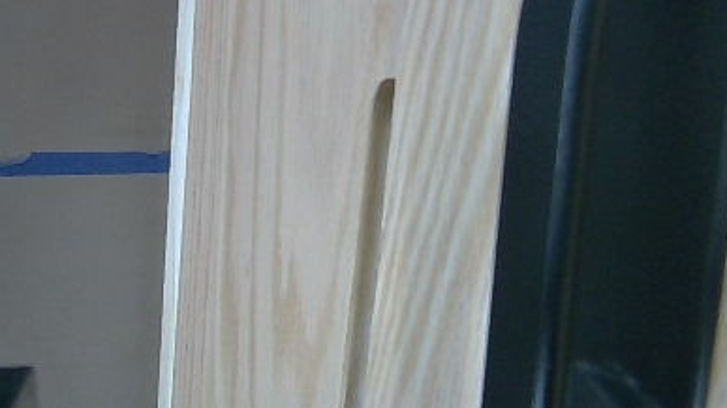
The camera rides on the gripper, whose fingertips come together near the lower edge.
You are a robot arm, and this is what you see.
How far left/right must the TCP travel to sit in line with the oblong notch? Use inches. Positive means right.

0.9

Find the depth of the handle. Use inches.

5.5

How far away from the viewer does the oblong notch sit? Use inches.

9.8

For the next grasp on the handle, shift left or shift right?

right

